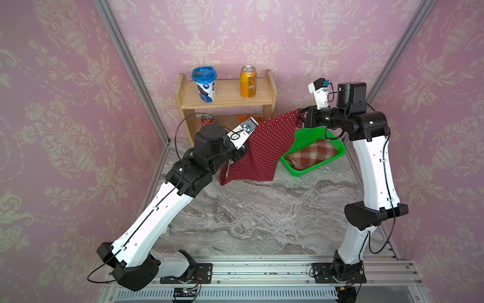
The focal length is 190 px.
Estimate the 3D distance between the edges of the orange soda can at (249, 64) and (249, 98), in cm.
12.1
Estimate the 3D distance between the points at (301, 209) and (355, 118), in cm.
58.3
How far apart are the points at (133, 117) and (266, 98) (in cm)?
65.1
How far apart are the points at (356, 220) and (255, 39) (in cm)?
78.4
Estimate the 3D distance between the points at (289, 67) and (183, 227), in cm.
91.0
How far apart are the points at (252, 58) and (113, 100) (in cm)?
63.0
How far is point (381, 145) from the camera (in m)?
0.454
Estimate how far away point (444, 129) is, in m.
0.656
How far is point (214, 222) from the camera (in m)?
0.891
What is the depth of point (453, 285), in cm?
62.2
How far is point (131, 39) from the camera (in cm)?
80.9
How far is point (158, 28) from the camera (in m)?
0.778
